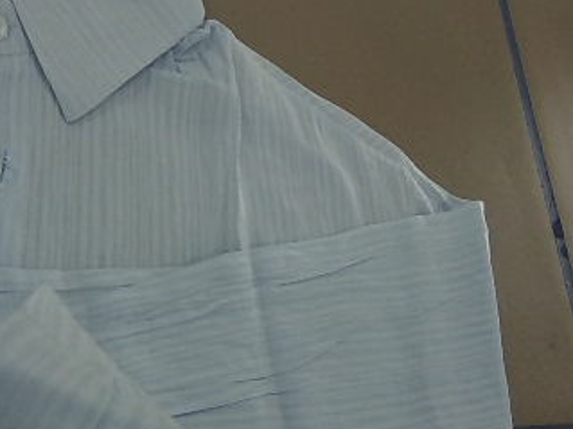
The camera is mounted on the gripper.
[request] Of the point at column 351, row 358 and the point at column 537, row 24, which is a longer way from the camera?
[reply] the point at column 537, row 24
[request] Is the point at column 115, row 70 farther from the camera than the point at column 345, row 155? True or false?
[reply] false
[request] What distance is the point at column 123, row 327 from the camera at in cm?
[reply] 35.0cm
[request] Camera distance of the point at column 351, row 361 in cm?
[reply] 41.9cm
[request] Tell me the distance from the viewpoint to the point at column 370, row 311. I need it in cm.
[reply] 43.9cm
